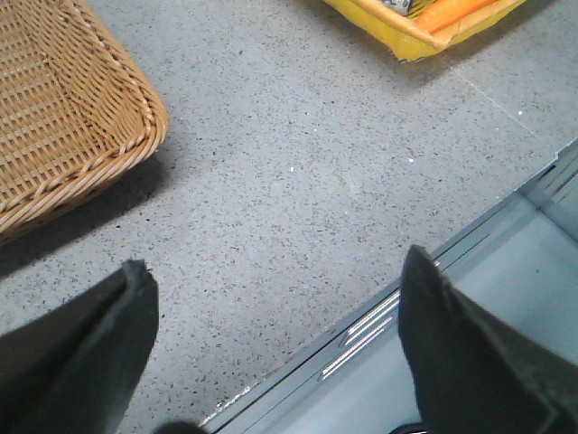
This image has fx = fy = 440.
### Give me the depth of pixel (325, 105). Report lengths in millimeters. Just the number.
379

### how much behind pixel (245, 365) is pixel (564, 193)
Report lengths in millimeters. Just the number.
936

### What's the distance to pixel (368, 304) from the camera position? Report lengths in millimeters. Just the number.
299

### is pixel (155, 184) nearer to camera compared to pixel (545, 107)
Yes.

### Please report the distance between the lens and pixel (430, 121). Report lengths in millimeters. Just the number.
376

